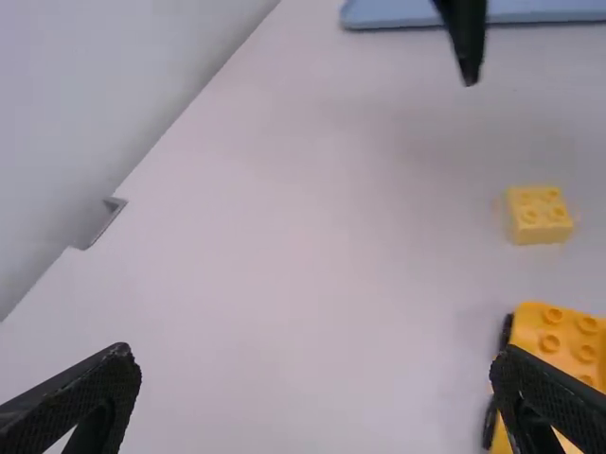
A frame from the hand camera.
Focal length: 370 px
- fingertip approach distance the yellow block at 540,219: 0.151 m
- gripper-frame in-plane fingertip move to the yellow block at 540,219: right: 0.151 m, down: 0.028 m
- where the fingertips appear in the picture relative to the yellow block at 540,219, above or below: below
